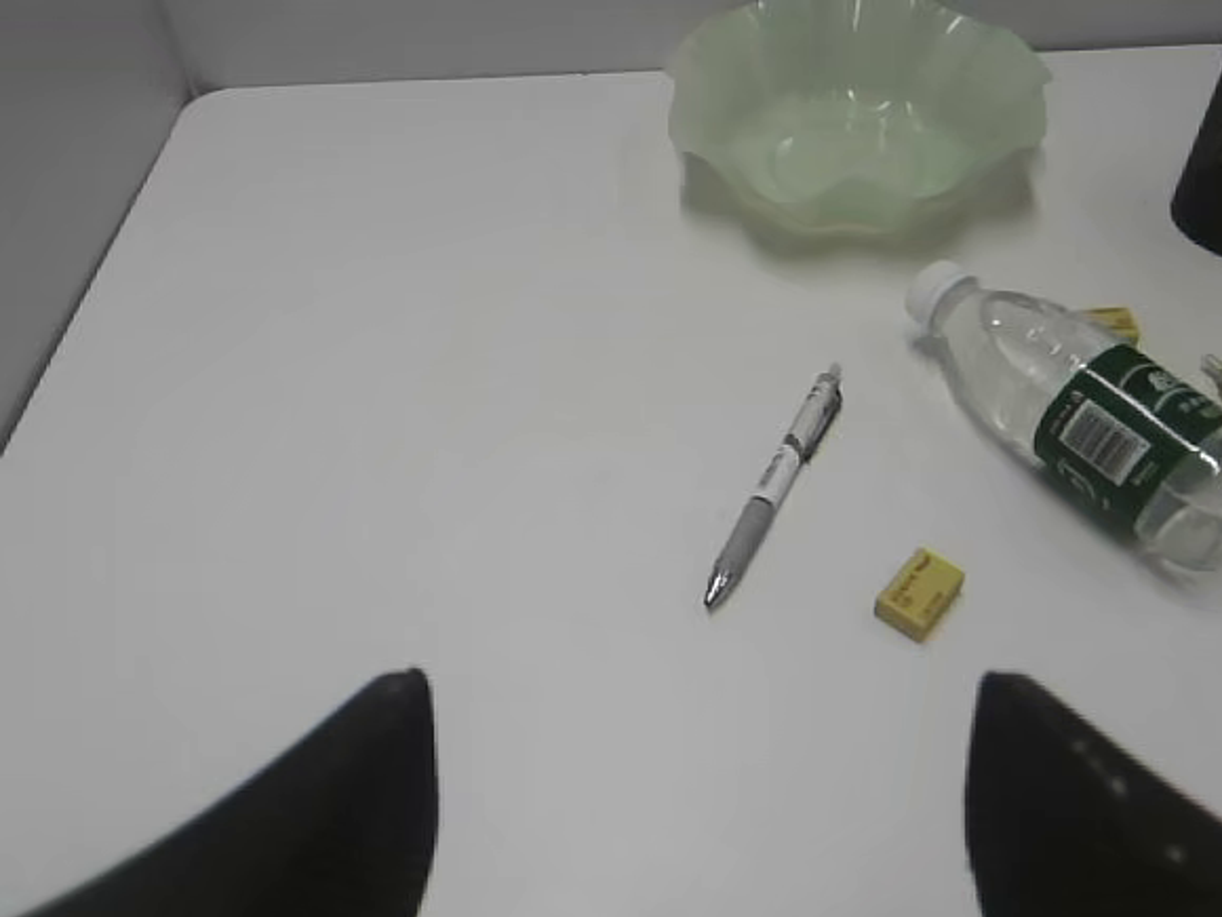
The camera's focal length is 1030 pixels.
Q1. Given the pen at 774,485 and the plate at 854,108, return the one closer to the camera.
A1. the pen

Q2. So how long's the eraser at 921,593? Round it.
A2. 4 cm

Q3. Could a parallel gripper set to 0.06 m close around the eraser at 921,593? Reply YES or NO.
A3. YES

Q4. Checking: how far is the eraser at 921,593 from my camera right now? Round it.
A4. 40 cm

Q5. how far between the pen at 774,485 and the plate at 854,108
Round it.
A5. 31 cm

